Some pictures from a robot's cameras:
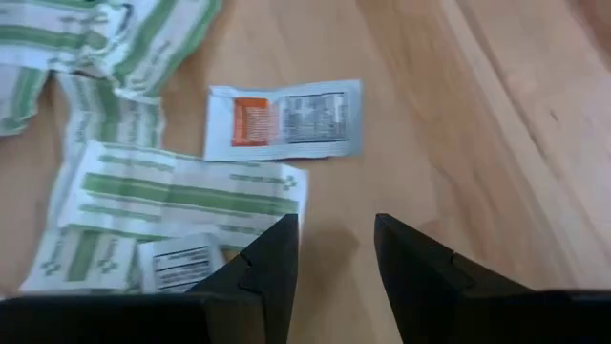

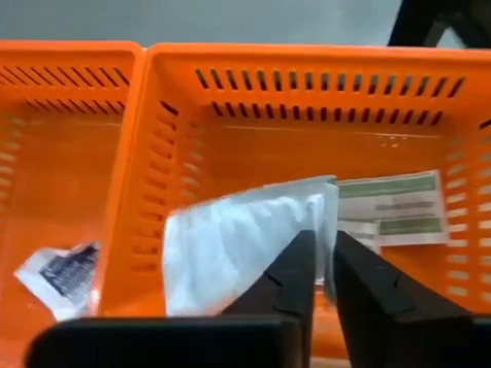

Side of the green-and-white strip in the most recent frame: right.
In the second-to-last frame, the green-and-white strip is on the left.
